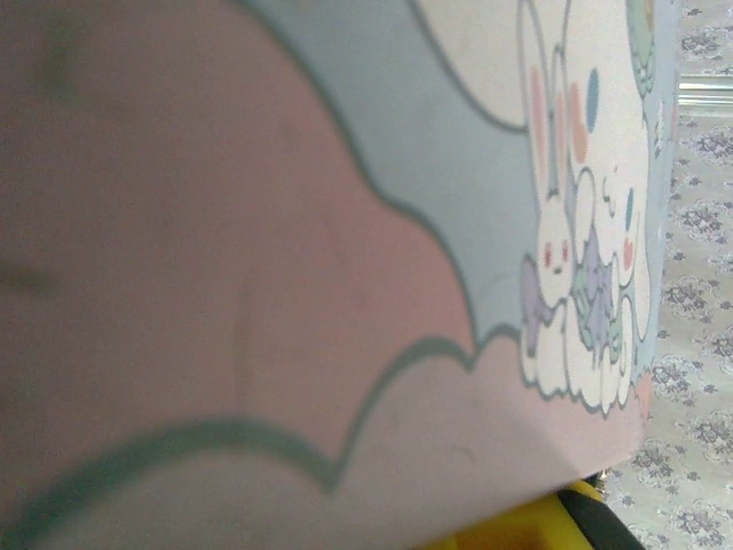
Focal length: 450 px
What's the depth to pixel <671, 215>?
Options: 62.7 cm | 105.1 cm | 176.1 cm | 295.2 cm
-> 62.7 cm
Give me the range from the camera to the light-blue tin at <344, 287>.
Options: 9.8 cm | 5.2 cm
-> 5.2 cm
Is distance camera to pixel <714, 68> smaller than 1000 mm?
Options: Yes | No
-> Yes
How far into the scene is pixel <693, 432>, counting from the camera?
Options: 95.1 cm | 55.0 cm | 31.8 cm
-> 55.0 cm
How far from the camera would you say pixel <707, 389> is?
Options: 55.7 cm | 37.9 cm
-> 55.7 cm
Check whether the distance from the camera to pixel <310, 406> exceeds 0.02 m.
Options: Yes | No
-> Yes
